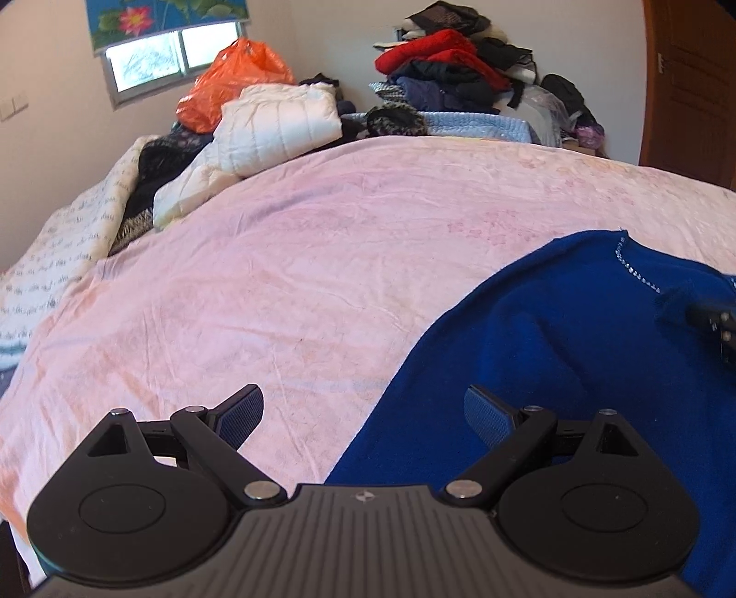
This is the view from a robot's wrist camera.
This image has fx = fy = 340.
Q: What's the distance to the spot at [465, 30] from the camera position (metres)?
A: about 1.335 m
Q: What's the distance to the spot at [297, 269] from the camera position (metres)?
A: about 0.345 m
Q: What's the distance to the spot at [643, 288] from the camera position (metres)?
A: about 0.250 m
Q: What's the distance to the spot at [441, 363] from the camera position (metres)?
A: about 0.217 m
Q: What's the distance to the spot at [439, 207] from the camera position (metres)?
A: about 0.411 m
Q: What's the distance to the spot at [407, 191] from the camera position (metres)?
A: about 0.458 m
